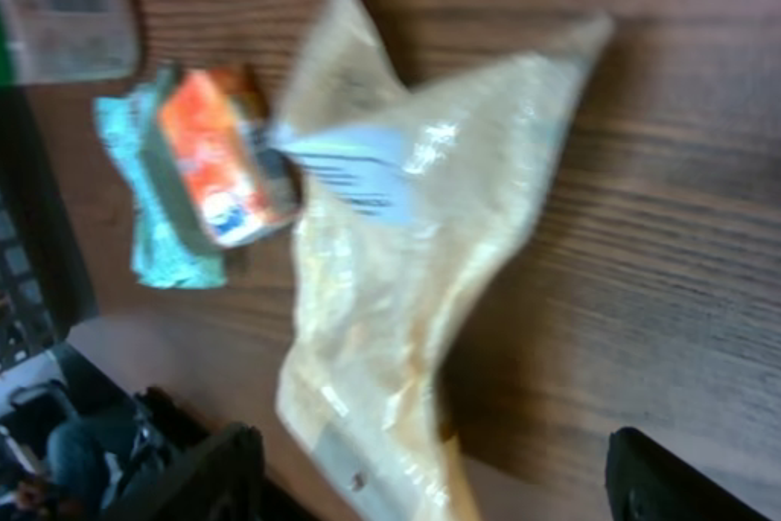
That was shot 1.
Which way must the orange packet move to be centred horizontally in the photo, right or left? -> right
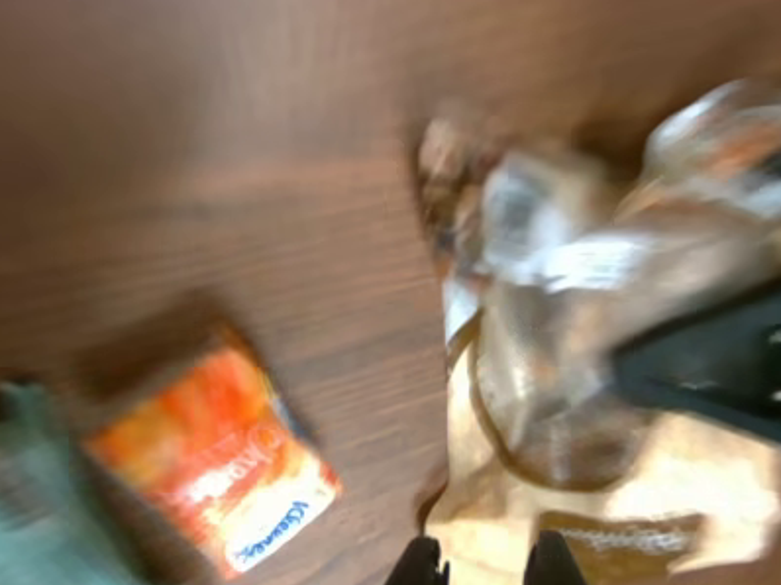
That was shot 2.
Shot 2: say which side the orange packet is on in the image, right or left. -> left
